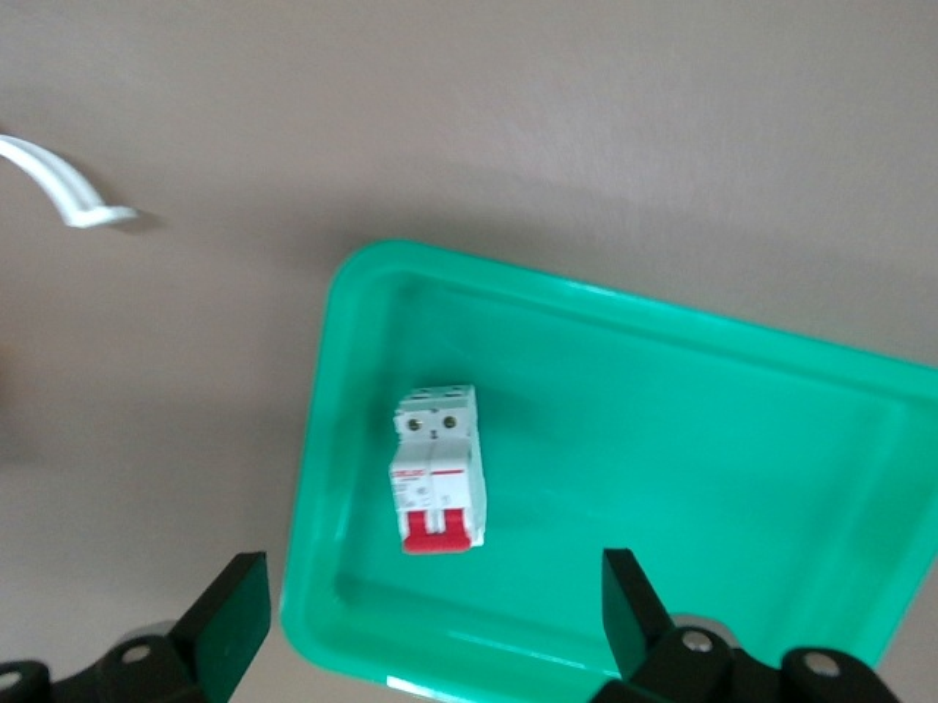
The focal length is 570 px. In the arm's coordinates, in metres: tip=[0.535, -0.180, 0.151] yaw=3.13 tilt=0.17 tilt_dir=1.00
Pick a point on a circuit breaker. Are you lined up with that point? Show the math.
Circuit breaker: at (437, 469)
Where the gripper would land: (469, 413)
Offset right in the image: about -0.013 m
Offset up in the image: about -0.018 m
Image right, in the arm's axes = (cos(yaw), sin(yaw)) = (cos(3.13), sin(3.13)) = (-1.000, 0.012)
Image up, in the arm's axes = (-sin(yaw), cos(yaw)) = (-0.012, -1.000)
Move = offset right * image right + offset up * image up = -0.013 * (-1.000, 0.012) + (-0.018) * (-0.012, -1.000) = (0.013, 0.018) m
Goal = tip + move = (0.535, -0.180) + (0.013, 0.018) = (0.548, -0.162) m
Distance to move = sqrt(0.013^2 + 0.018^2) = 0.022 m
Lined up (within 0.02 m)? 0.022 >= 0.02, so no
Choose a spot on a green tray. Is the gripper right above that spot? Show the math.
Green tray: at (616, 308)
Where the gripper would land: (469, 413)
Offset right in the image: about 0.069 m
Offset up in the image: about 0.050 m
Image right, in the arm's axes = (cos(yaw), sin(yaw)) = (cos(3.13), sin(3.13)) = (-1.000, 0.012)
Image up, in the arm's axes = (-sin(yaw), cos(yaw)) = (-0.012, -1.000)
Move = offset right * image right + offset up * image up = 0.069 * (-1.000, 0.012) + 0.050 * (-0.012, -1.000) = (-0.070, -0.049) m
Goal = tip + move = (0.535, -0.180) + (-0.070, -0.049) = (0.465, -0.229) m
Distance to move = sqrt((-0.070)^2 + (-0.049)^2) = 0.085 m
Lined up (within 0.02 m)? 0.085 >= 0.02, so no
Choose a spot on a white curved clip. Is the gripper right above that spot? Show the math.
White curved clip: at (59, 189)
Where the gripper would land: (469, 413)
Offset right in the image: about -0.208 m
Offset up in the image: about 0.108 m
Image right, in the arm's axes = (cos(yaw), sin(yaw)) = (cos(3.13), sin(3.13)) = (-1.000, 0.012)
Image up, in the arm's axes = (-sin(yaw), cos(yaw)) = (-0.012, -1.000)
Move = offset right * image right + offset up * image up = -0.208 * (-1.000, 0.012) + 0.108 * (-0.012, -1.000) = (0.207, -0.110) m
Goal = tip + move = (0.535, -0.180) + (0.207, -0.110) = (0.742, -0.290) m
Distance to move = sqrt(0.207^2 + (-0.110)^2) = 0.234 m
Lined up (within 0.02 m)? 0.234 >= 0.02, so no
